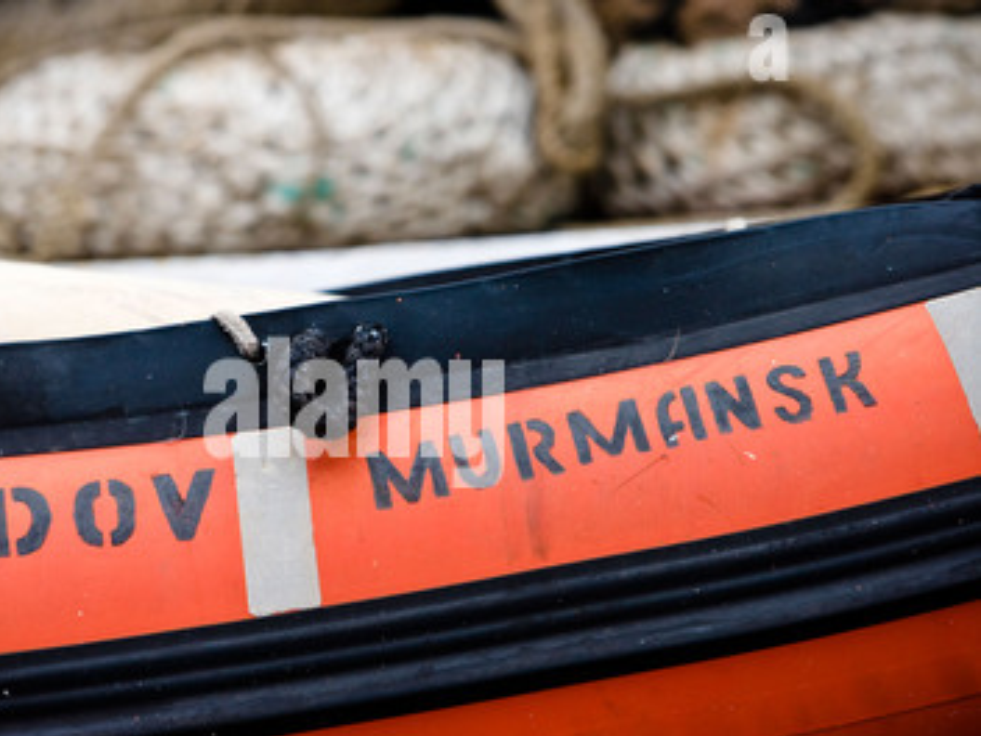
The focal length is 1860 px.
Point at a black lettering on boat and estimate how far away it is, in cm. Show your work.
Location: (625, 430)
Endpoints: (374, 480), (859, 380)
Size in the image = √((859 − 374)² + (480 − 380)²) = 495 px
Physical size ≈ 39.0 cm
Distance from the camera = focal length × physical size / size in the image = 1860 × 39.0 / 495 = 146.5 cm
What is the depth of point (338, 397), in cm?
144.0
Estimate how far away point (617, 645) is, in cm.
143.1
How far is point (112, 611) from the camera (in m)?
1.422
